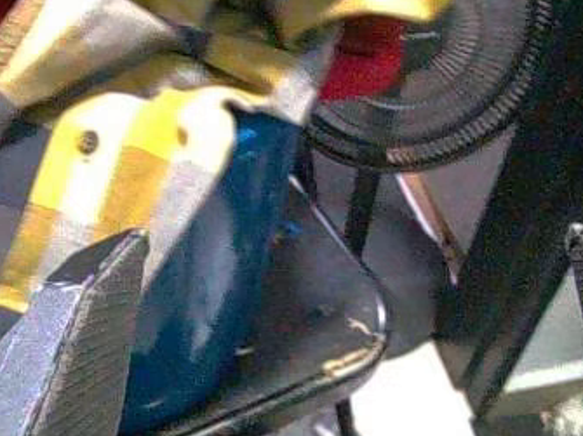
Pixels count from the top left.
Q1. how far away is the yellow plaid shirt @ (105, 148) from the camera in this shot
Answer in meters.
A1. 0.264m.

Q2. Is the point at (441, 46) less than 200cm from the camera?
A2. Yes.

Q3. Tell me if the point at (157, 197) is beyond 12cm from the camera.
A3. Yes.

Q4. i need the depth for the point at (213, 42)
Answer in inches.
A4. 11.7in.

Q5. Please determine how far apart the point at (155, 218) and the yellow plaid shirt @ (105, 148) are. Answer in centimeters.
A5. 3.2cm.

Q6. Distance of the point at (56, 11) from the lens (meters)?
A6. 0.258m.

